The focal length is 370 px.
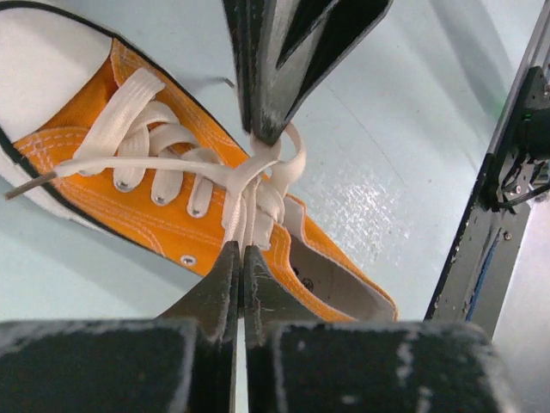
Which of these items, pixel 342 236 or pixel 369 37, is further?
pixel 369 37

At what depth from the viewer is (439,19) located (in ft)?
1.279

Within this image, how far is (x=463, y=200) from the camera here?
0.416 m

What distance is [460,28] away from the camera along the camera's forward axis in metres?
0.415

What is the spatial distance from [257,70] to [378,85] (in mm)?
213

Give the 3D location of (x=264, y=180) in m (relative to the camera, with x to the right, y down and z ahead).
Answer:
(-0.005, -0.012, 0.170)

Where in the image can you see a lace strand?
[241, 249]

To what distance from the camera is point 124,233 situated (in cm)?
16.3

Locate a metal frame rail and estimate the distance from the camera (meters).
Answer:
[483, 232], 0.436 meters

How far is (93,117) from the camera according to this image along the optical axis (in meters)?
0.146

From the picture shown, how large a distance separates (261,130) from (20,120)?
0.094m

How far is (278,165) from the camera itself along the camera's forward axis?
0.174 meters

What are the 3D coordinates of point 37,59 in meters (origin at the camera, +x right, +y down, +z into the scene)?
(-0.092, -0.057, 0.135)

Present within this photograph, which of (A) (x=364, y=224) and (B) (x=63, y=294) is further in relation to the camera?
(A) (x=364, y=224)

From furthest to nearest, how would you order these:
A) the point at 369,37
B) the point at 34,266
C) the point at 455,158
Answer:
1. the point at 455,158
2. the point at 369,37
3. the point at 34,266

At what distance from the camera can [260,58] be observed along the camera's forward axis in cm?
14.2

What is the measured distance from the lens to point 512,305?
480 millimetres

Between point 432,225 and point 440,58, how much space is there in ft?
0.564
